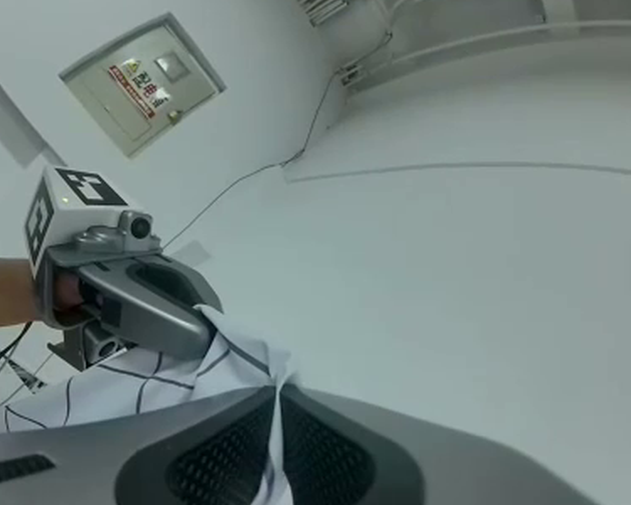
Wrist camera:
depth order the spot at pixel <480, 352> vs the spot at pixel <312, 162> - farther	spot at pixel <312, 162>
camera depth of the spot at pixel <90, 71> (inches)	27.4
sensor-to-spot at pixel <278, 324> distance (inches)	20.0
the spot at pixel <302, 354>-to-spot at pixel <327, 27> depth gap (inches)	33.9
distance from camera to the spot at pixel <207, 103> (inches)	40.7
